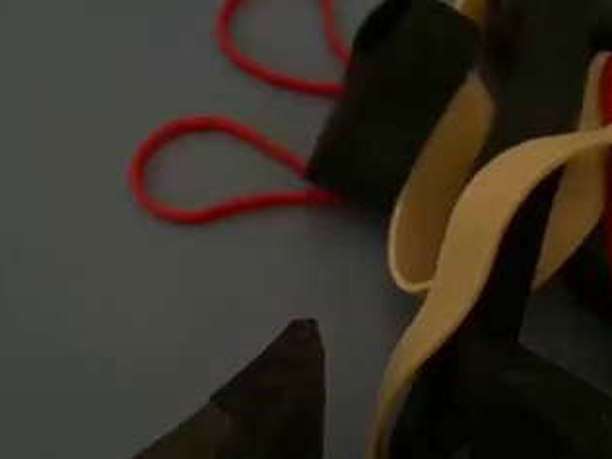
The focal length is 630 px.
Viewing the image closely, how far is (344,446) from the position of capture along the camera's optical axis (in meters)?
0.12

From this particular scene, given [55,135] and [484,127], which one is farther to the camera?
[55,135]

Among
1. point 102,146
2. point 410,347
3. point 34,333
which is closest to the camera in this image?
point 410,347

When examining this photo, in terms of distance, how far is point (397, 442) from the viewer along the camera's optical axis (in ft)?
0.33

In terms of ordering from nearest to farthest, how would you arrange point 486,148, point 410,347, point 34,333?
1. point 410,347
2. point 486,148
3. point 34,333

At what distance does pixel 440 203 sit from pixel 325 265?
0.096ft

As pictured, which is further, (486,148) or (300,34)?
(300,34)

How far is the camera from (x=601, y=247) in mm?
112

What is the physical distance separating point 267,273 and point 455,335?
5.5 cm

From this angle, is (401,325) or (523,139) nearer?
(523,139)

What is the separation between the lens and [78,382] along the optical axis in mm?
136

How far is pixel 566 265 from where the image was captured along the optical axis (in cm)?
12.4

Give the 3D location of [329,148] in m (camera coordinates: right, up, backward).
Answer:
(0.005, 0.017, -0.131)

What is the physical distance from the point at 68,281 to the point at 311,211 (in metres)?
0.06

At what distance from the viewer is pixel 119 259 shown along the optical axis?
0.491 feet

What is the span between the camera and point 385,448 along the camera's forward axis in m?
0.10

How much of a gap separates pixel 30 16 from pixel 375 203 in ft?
0.43

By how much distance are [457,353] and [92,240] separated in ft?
0.31

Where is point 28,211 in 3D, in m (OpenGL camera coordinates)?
(-0.069, 0.005, -0.161)

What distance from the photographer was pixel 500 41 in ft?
0.48

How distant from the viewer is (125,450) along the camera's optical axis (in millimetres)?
127

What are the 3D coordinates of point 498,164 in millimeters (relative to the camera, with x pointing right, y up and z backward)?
(31, 10, -100)

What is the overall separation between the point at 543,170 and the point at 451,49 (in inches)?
1.77
